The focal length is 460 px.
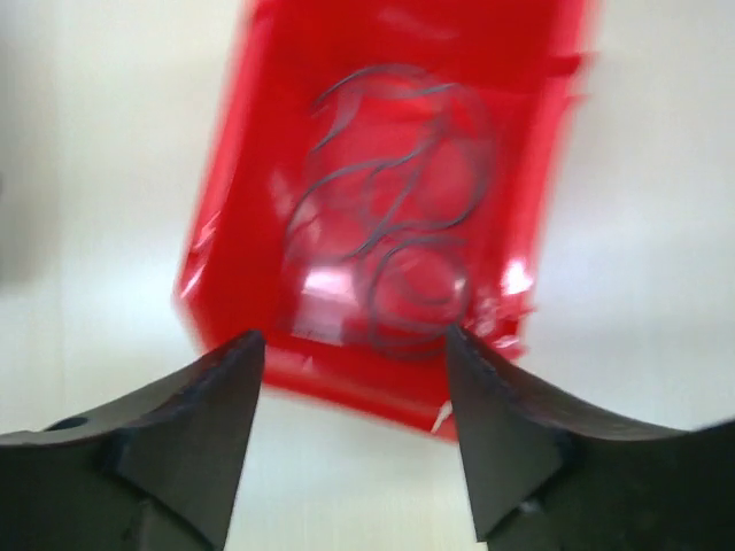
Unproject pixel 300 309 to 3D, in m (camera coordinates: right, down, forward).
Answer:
(-0.036, 0.016, 0.233)

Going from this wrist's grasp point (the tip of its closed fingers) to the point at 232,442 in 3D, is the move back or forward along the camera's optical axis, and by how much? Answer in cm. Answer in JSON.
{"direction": "back", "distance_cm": 3.5}

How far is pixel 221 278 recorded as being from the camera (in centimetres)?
17.3

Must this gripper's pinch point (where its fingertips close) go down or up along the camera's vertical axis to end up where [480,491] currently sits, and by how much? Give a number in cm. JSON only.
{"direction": "down", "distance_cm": 3.1}

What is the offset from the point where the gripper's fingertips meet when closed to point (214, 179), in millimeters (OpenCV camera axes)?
(-50, -55, 13)

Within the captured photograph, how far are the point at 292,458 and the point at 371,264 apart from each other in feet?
0.357

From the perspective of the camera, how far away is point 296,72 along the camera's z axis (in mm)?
193

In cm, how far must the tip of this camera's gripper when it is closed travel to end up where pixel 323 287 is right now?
8.7

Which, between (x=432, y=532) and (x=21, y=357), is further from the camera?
(x=21, y=357)

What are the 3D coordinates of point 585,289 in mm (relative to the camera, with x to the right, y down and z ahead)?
(104, 5, 219)

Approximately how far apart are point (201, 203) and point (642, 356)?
0.208 metres

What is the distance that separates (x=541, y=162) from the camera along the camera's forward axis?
5.83 inches

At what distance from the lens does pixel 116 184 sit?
0.250m

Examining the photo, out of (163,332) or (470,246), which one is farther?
(163,332)

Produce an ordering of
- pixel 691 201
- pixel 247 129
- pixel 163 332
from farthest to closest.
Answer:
pixel 163 332 → pixel 691 201 → pixel 247 129

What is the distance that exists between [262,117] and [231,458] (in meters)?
0.123

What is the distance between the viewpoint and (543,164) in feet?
0.485

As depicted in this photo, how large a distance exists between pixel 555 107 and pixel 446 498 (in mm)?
184

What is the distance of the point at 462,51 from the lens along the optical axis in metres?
0.207

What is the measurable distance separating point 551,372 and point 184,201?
0.210m

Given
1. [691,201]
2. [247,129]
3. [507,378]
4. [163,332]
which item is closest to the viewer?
[507,378]

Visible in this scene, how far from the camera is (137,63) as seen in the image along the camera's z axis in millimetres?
250

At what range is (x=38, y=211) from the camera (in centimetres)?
25.6

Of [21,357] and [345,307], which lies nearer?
[345,307]

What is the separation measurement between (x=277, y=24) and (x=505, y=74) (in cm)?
10.5

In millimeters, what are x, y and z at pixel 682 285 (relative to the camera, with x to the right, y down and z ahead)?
(149, 3, 213)

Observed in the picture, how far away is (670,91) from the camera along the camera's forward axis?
0.707 feet
